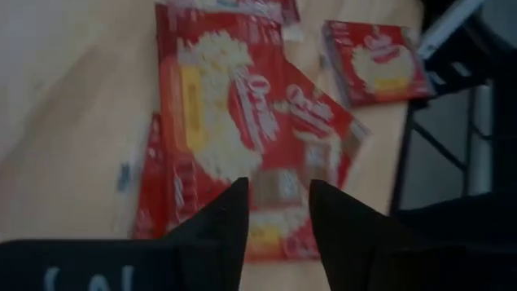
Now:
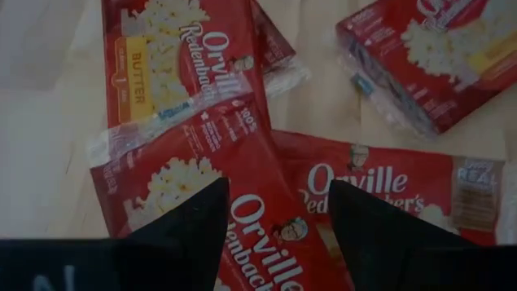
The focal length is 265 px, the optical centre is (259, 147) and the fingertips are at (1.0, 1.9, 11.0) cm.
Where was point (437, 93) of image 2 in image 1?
[357, 87]
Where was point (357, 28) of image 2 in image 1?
[335, 29]
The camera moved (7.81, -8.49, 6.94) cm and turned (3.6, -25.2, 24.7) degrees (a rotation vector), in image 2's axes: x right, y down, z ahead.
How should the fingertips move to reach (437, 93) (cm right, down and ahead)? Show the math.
Match in image 1: (357, 87)
Lens distortion: small
With the camera's turn undone = (357, 87) rotated by (-3.6, 25.2, -24.7) degrees = (473, 15)
Parallax in y = 15 - 93 = -78 px
Pixels from centre = 15 - 147 = -132 px
Depth = (focal length · move down - pixels from centre · move ahead) / parallax = (265 · (-8.49) - (-132) · 6.94) / (-78) = (-2249.85 - (-916.08)) / (-78) = -1333.77 / (-78) = 17.1 cm
Right of the camera ≈ 11.7 cm
Down from the camera ≈ -3.5 cm
Offset = (right, down, depth) - fingertips = (11.7, -3.5, 17.1) - (1.0, 1.9, 11.0) = (10.7, -5.4, 6.1) cm
Between the fingers? no
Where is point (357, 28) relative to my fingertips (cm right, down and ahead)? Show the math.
Match in image 1: (335, 29)
Lens distortion: small
With the camera's turn undone = (335, 29) rotated by (-3.6, 25.2, -24.7) degrees = (409, -25)
Parallax in y = -25 - 28 = -53 px
Pixels from centre = -25 - 147 = -172 px
Depth = (focal length · move down - pixels from centre · move ahead) / parallax = (265 · (-8.49) - (-172) · 6.94) / (-53) = (-2249.85 - (-1193.68)) / (-53) = -1056.17 / (-53) = 19.9 cm
Right of the camera = (x - centre x) · depth / focal length = (357 - 259) · 19.9 / 265 = 7.4 cm
Down from the camera = (y - centre y) · depth / focal length = (28 - 147) · 19.9 / 265 = -8.9 cm
Offset = (right, down, depth) - fingertips = (7.4, -8.9, 19.9) - (1.0, 1.9, 11.0) = (6.4, -10.8, 8.9) cm
Between the fingers? no
